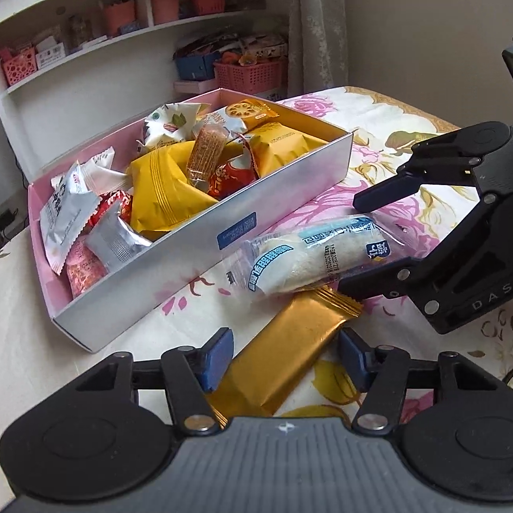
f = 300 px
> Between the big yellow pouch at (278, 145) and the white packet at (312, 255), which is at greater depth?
big yellow pouch
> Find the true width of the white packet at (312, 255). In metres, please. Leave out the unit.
0.036
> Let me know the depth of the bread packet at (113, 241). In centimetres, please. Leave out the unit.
15.2
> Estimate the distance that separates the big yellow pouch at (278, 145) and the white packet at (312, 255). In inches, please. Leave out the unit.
3.8
